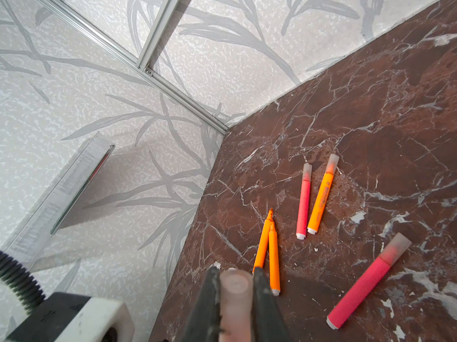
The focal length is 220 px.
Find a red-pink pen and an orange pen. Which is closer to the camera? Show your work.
Red-pink pen: at (400, 243), depth ≈ 25.3 cm
Orange pen: at (323, 194), depth ≈ 36.8 cm
Comparison: 25.3 < 36.8
Closer: red-pink pen
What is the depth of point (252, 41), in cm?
61.5
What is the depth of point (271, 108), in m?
0.692
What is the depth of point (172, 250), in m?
0.745
